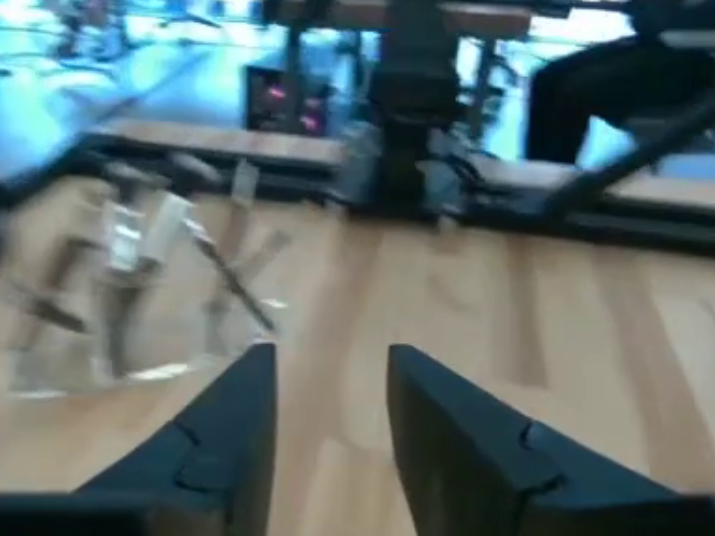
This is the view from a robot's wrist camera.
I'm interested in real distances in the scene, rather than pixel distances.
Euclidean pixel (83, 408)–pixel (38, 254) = 8 inches
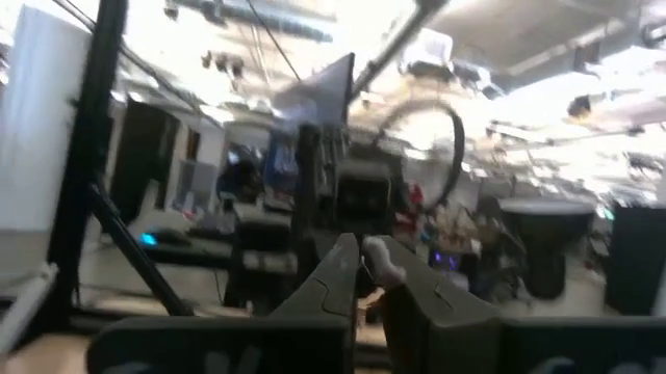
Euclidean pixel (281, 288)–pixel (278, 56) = 161 inches
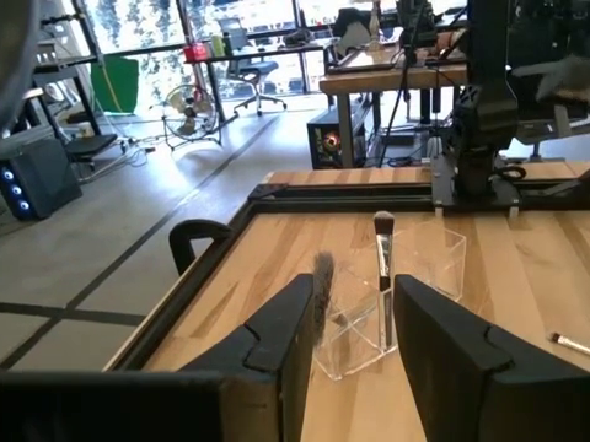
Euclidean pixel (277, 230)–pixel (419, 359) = 22 inches
